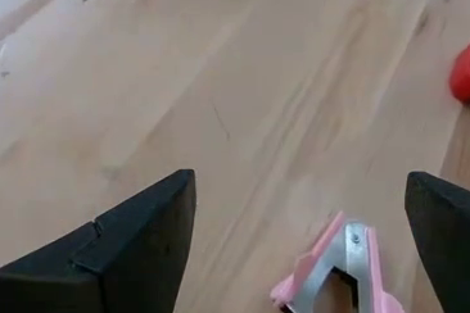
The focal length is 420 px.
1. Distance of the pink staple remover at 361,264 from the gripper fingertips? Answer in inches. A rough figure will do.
Roughly 3 inches.
